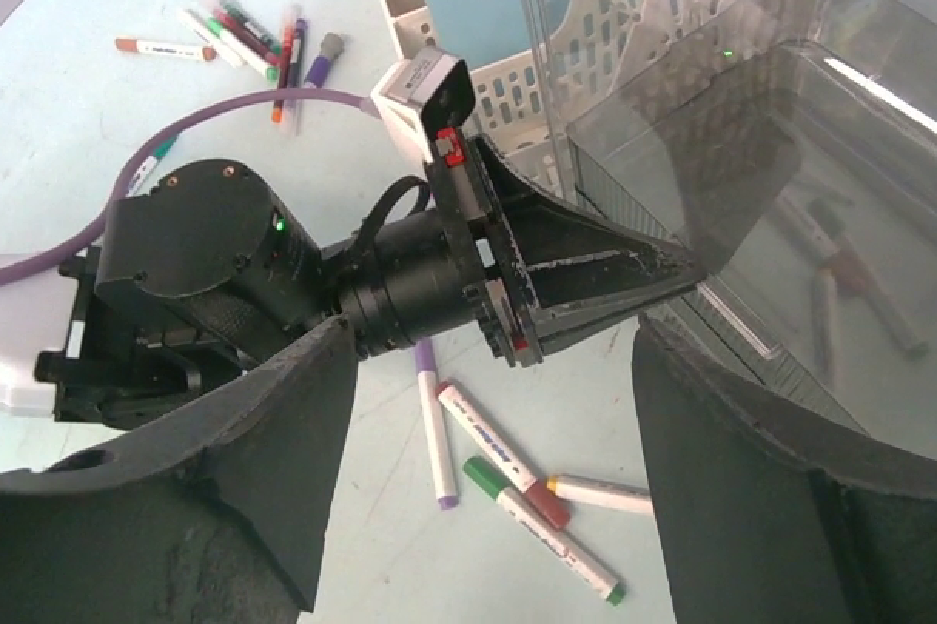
Query: If the white-capped marker seen at <601, 493> and the purple marker seen at <424, 370> traded places, would the white-capped marker seen at <601, 493> end up to the right or left of the purple marker seen at <424, 370>?
Result: Left
Query: Once the picture is given a quarter turn to the right, is the white-capped marker seen at <601, 493> positioned lower or higher than the purple marker seen at <424, 370>?
Result: Lower
